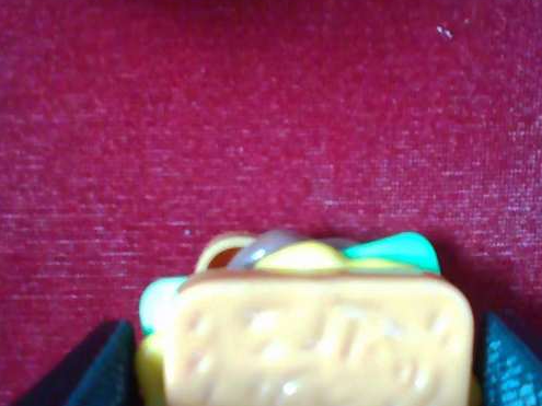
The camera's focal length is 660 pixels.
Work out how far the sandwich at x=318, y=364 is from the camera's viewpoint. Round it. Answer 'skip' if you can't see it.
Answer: ~10cm
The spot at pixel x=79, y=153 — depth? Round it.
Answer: ~13cm
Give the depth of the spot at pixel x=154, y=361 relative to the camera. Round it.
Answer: ~11cm
